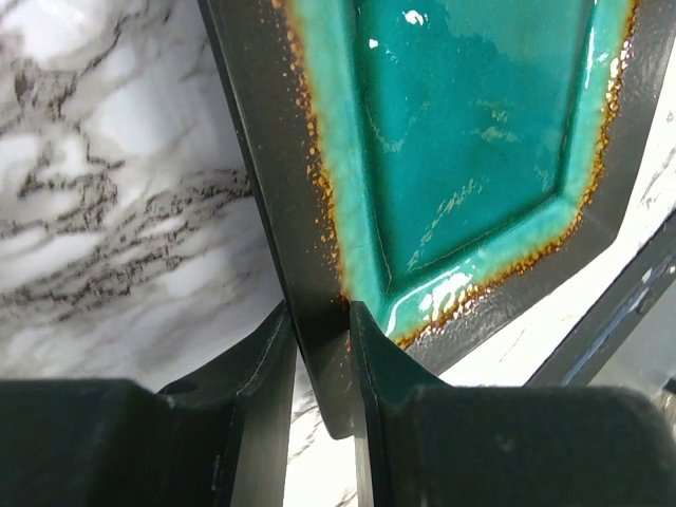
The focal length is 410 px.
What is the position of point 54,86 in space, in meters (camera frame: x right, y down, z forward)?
(-0.063, -0.038, 0.090)

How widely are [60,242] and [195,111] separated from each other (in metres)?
0.048

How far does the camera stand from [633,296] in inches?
16.00

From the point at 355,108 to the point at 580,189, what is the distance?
17.8cm

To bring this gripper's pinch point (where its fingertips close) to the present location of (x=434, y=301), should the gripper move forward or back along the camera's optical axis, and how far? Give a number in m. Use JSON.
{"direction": "forward", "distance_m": 0.041}

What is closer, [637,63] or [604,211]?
[637,63]

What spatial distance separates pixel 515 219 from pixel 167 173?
6.60 inches

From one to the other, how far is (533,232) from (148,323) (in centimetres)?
19.6

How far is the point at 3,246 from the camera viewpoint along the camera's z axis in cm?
9.7

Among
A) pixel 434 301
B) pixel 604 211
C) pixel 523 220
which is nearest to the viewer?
pixel 434 301

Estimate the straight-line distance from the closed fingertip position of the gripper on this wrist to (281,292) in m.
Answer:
0.017

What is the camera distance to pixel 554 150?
0.208m

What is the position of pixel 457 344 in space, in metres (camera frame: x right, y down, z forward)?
(0.061, 0.045, 0.216)

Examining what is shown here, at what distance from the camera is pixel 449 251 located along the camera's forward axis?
18.5cm

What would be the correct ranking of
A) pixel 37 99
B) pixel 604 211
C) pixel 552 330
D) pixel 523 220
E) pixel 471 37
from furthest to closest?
pixel 552 330 → pixel 604 211 → pixel 523 220 → pixel 471 37 → pixel 37 99

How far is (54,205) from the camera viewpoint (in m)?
0.099

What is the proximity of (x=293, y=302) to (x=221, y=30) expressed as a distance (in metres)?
0.081

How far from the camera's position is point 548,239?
240 mm

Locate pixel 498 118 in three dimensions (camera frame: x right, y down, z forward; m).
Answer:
(0.066, -0.058, 0.172)

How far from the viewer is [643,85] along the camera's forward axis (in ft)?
0.782

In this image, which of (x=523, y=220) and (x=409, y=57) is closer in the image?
(x=409, y=57)

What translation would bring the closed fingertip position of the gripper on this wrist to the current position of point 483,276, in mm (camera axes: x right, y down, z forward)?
(78, -10, 60)

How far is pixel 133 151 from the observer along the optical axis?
0.343ft

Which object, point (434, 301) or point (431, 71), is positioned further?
point (434, 301)

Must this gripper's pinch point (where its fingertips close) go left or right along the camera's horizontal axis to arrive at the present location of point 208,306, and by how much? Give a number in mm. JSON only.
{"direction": "left", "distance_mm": 37}

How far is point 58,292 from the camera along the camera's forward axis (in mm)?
108

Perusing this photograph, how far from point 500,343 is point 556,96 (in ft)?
0.520
